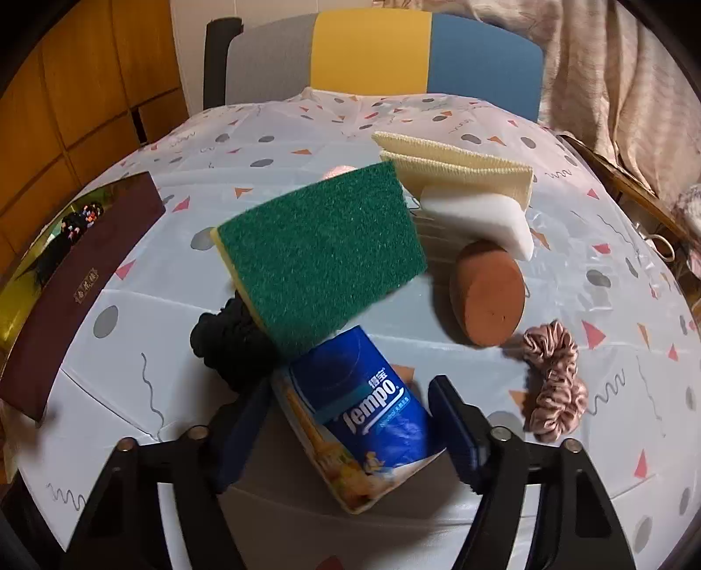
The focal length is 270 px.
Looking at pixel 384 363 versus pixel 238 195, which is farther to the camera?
pixel 238 195

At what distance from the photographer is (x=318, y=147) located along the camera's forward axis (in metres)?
0.33

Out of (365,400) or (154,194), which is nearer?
(365,400)

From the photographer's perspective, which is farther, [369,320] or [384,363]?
[369,320]

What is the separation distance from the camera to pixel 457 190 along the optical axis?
12.1cm

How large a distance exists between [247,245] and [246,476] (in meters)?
0.11

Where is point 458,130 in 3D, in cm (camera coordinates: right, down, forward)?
(17.3, -27.5, 33.1)

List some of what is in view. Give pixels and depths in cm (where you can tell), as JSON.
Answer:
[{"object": "pink scrunchie", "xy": [554, 376], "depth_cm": 11.5}, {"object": "brown makeup sponge", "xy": [490, 293], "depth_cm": 13.4}, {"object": "white foam block", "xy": [473, 219], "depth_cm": 11.9}, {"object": "cream cloth", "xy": [455, 171], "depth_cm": 11.1}, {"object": "blue Tempo tissue pack", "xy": [363, 421], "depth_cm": 9.3}, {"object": "green-and-yellow sponge", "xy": [319, 254]}]

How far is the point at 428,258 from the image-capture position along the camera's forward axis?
0.19 meters

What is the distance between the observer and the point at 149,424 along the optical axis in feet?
0.37

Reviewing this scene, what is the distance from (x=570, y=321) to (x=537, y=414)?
9.5cm

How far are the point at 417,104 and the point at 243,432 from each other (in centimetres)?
71.2

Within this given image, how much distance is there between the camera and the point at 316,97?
0.59 metres

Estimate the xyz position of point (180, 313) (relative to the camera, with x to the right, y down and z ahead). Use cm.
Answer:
(-11.6, 0.5, 16.1)

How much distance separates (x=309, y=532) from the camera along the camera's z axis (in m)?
0.09

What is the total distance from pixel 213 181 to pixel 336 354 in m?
0.29

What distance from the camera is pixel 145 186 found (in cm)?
20.1

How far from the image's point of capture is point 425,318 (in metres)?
0.16
